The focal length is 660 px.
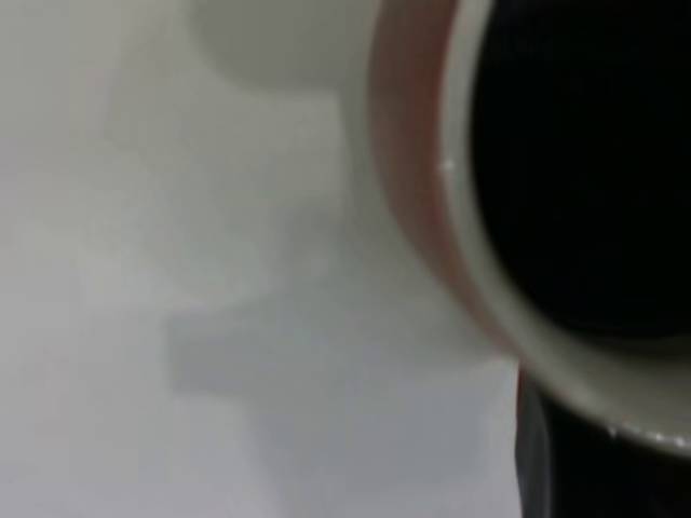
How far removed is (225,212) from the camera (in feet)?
0.58

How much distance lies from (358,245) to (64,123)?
0.08 meters

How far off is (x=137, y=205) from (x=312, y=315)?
5.5 centimetres

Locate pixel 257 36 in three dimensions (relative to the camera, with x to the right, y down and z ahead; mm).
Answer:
(-23, -57, 164)

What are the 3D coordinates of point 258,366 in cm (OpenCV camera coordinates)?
(-2.7, 2.8, 18.8)

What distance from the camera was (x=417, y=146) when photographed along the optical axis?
0.17 metres

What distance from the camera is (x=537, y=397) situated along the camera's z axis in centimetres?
12.3

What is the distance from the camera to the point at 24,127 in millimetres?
171

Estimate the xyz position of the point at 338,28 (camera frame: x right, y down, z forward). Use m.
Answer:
(-0.004, -0.058, 0.163)

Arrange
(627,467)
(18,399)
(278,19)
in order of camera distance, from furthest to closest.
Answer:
(18,399), (278,19), (627,467)

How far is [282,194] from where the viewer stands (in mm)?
175

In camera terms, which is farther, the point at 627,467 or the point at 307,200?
the point at 307,200

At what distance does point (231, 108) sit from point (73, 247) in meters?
0.06

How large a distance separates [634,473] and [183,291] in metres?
0.13

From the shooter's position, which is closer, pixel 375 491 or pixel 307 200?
pixel 307 200

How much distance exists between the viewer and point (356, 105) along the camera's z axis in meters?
0.17

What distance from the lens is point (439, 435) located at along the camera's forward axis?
7.62 inches

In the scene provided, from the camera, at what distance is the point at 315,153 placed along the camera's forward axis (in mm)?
172

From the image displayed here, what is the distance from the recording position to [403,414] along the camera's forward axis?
192 millimetres

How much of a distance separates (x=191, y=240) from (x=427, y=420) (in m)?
0.08

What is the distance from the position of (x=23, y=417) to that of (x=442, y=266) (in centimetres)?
12.8

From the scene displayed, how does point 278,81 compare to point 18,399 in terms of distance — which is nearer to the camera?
point 278,81

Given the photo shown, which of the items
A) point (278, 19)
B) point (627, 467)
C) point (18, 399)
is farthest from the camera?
point (18, 399)
